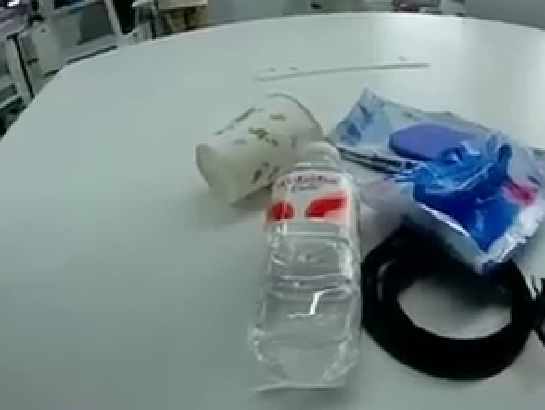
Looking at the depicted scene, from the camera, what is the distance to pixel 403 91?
0.494 meters

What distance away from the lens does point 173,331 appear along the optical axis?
0.215 m

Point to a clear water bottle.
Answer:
(308, 277)

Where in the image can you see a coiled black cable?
[449,318]

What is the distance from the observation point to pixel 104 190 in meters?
0.356

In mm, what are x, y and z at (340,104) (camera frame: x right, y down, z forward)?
(79, -123, 461)

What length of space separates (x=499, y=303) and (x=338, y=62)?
0.510m

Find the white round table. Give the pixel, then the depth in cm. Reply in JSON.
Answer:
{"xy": [78, 262], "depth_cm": 27.5}

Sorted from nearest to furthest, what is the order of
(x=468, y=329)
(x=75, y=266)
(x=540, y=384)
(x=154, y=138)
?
1. (x=540, y=384)
2. (x=468, y=329)
3. (x=75, y=266)
4. (x=154, y=138)

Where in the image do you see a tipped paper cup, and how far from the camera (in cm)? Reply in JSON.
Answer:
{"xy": [260, 145], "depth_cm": 28.4}

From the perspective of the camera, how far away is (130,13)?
249.9cm

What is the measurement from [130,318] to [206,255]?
0.224ft

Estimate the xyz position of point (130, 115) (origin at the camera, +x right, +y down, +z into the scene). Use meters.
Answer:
(-0.196, -0.128, 0.511)

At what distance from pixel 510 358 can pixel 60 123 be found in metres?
0.642

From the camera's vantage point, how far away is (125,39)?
2296 millimetres

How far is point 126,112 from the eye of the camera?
1.723ft

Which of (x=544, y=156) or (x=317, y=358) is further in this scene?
(x=544, y=156)

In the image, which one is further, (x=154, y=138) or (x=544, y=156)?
(x=154, y=138)

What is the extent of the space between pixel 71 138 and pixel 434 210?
476 millimetres

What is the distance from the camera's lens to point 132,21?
97.48 inches

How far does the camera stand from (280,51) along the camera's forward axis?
70.7cm
